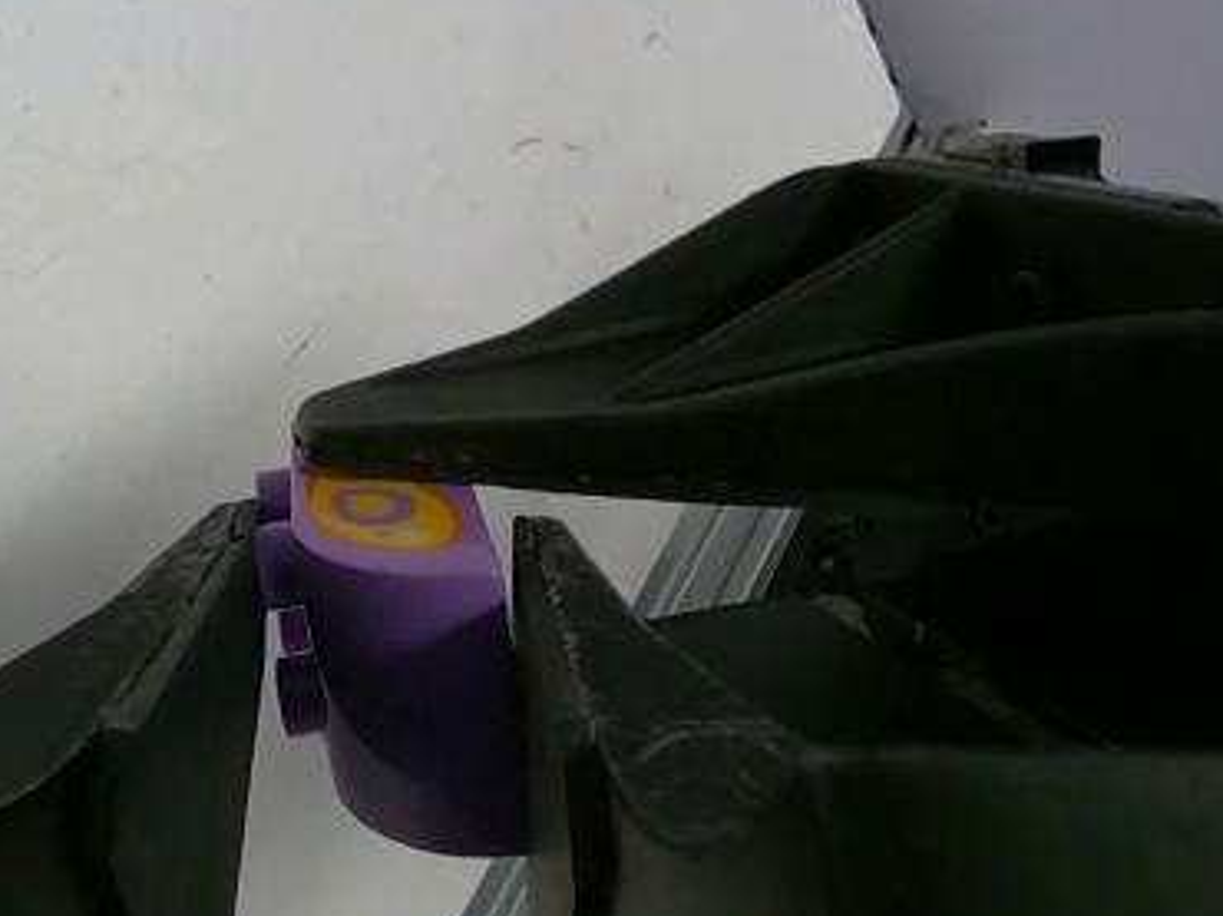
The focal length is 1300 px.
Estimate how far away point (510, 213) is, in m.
0.41
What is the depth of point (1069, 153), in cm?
16.1
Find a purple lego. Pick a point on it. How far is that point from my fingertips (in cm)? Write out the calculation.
Where the fingertips would meet: at (391, 539), depth: about 14.9 cm
Purple lego: at (378, 570), depth: about 12.5 cm
Forward = object depth - fingertip depth = 12.5 - 14.9 = -2.4 cm
Right of the fingertips: about 0.0 cm
Down from the fingertips: about 0.0 cm
Straight-line distance = sqrt(forward^2 + right^2 + down^2) = sqrt((-2.4)^2 + 0.0^2 + 0.0^2) = 2.4 cm
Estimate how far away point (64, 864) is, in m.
0.07
